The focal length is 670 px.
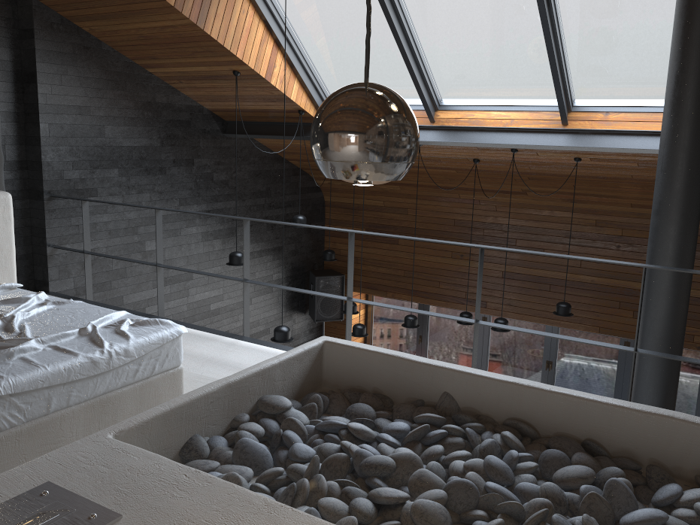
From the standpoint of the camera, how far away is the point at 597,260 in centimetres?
369

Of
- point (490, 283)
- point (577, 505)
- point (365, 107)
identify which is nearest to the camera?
point (365, 107)

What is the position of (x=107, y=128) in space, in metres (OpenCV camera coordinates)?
(-2.39, -1.32, 6.59)

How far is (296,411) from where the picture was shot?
2738 millimetres

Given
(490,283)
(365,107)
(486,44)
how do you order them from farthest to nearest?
(490,283)
(486,44)
(365,107)

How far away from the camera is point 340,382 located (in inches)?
125

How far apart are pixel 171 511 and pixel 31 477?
1.49 ft

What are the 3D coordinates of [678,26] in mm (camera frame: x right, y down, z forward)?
(1956, -1403, 3954)

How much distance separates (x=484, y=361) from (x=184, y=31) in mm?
6124

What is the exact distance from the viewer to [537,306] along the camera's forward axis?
8.59m

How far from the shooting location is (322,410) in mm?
2900

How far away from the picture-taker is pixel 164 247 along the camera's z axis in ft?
24.4

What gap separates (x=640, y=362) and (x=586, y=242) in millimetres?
4048

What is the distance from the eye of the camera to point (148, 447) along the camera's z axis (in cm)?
230

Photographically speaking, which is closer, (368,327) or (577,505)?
(577,505)

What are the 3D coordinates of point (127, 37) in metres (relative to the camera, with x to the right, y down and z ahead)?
(-2.06, -2.08, 6.19)

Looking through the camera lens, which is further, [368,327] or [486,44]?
[368,327]

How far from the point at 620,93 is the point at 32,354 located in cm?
505

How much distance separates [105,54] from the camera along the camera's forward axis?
255 inches

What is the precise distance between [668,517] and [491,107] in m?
4.93

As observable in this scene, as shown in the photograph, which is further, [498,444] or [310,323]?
[310,323]

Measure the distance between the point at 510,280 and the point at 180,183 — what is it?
435 centimetres

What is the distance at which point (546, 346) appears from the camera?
906cm
